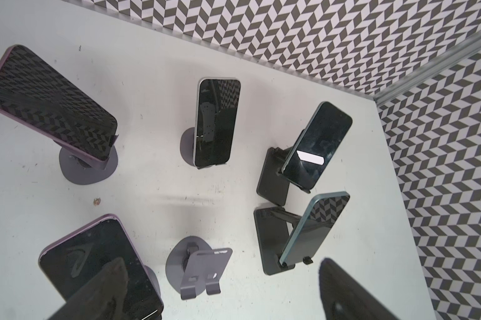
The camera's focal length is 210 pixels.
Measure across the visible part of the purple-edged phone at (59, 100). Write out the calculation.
Actual size: about 7.3 cm
Opposite edges: (40, 132), (70, 82)
Size in the image = sqrt((70 - 40)^2 + (132 - 82)^2) = 58 px
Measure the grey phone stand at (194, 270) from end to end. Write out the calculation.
Actual size: about 9.6 cm
Opposite edges: (186, 299), (204, 241)
Size in the image = sqrt((204 - 186)^2 + (299 - 241)^2) = 61 px
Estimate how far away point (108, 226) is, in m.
0.22
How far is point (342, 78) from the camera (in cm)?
67.3
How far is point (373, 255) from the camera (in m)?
0.51
